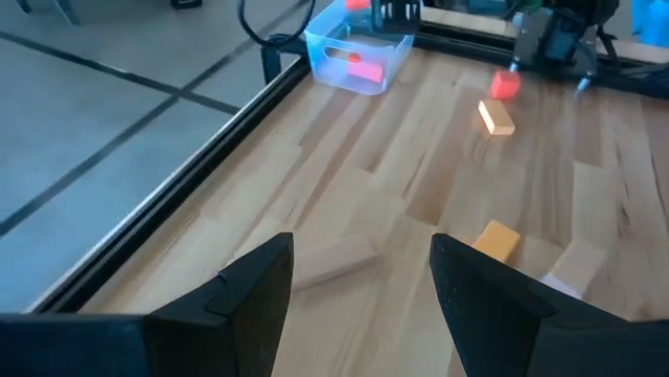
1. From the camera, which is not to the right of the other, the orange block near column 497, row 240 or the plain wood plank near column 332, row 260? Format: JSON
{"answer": "the plain wood plank"}
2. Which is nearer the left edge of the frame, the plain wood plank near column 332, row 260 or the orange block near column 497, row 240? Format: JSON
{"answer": "the plain wood plank"}
